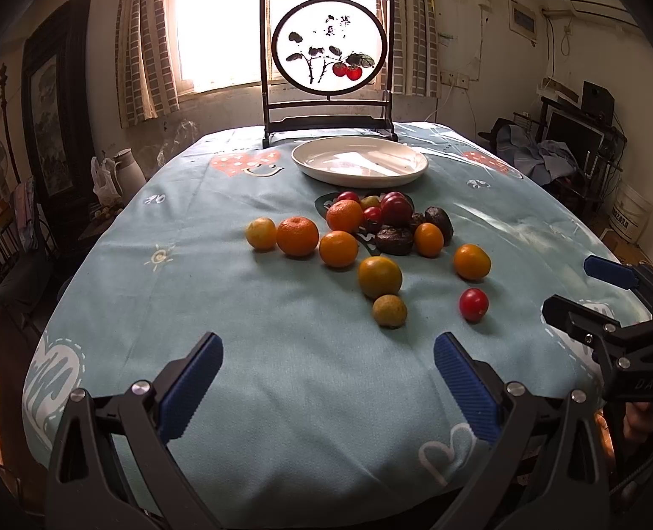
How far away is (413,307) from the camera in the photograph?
228mm

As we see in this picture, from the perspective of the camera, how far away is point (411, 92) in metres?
0.96

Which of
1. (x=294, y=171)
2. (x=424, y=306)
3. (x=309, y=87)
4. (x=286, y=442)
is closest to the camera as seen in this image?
(x=286, y=442)

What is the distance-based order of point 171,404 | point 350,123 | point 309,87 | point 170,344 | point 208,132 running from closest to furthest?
point 171,404 < point 170,344 < point 309,87 < point 350,123 < point 208,132

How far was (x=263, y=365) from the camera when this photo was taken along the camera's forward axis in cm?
18.3

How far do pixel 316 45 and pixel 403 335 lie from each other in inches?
27.63

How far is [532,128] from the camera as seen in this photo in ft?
3.50

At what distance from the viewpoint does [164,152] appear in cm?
99.5

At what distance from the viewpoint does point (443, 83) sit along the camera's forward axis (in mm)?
1060

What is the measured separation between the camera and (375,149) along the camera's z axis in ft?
1.76

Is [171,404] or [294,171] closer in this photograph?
[171,404]

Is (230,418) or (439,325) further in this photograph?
(439,325)

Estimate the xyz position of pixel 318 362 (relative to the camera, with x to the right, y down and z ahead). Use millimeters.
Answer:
(-6, 73, 185)

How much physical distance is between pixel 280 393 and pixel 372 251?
17.9 cm

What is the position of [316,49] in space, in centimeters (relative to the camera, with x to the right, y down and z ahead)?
(-2.5, -56.3, 50.7)

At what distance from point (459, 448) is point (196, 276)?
28.5cm

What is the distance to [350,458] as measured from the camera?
123 mm

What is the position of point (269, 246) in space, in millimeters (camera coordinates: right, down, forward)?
(-64, -20, 284)

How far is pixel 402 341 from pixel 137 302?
0.27 metres

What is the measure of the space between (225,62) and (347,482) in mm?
1456

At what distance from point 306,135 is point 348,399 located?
2.228 ft

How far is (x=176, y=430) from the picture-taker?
0.06 meters

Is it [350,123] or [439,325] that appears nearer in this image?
[439,325]
